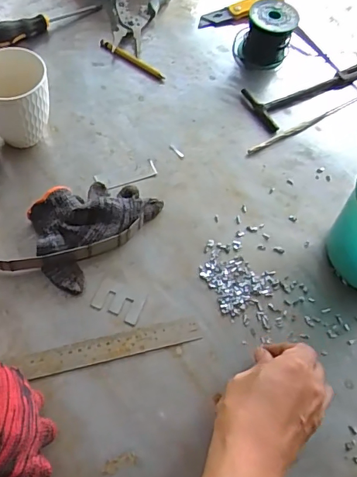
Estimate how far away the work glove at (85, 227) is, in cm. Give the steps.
Endpoints: (135, 186), (46, 277)
True size ~ 14.7 cm
Size in pixels = sqrt((135 - 46)**2 + (277 - 186)**2) = 127 px
Focal length ~ 450 px
Distance = focal length * true size / size in pixels = 450 * 14.7 / 127 = 52.1 cm
